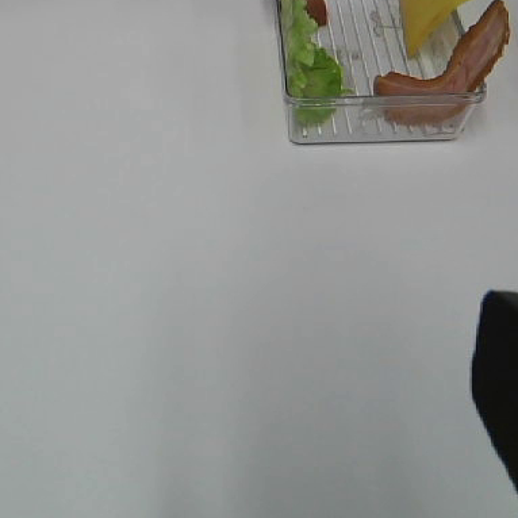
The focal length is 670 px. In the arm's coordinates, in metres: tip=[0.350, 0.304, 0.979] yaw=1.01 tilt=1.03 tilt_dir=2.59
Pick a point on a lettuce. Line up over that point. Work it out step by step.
Lettuce: at (313, 71)
Spot straight below the gripper: below the image
Error right in the image ≈ 0.066 m
Error up in the image ≈ 0.299 m
Image right, in the arm's axes = (cos(yaw), sin(yaw)) = (cos(1.01), sin(1.01)) = (0.532, 0.847)
Image up, in the arm's axes = (-sin(yaw), cos(yaw)) = (-0.847, 0.532)
Move = error right × image right + error up × image up = 0.066 × (0.532, 0.847) + 0.299 × (-0.847, 0.532) = (-0.218, 0.215) m
Target = tip + move = (0.350, 0.304) + (-0.218, 0.215) = (0.132, 0.519) m
Length of the move = √((-0.218)² + 0.215²) = 0.306 m
Lined up before the move (within 0.02 m)? 0.306 ≥ 0.02, so no
